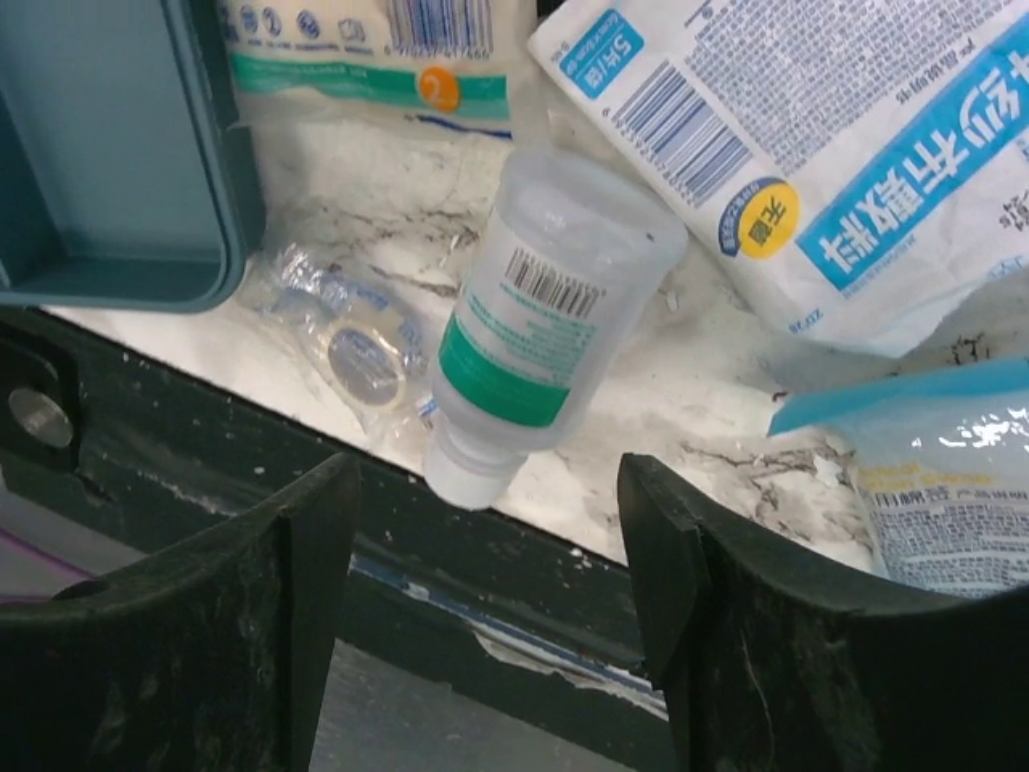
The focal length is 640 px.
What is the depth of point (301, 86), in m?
0.16
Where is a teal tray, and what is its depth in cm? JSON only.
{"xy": [134, 208], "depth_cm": 19.5}
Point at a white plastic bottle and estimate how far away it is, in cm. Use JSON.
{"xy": [581, 248], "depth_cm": 12.8}
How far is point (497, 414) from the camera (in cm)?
15.6
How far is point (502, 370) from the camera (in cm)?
14.8
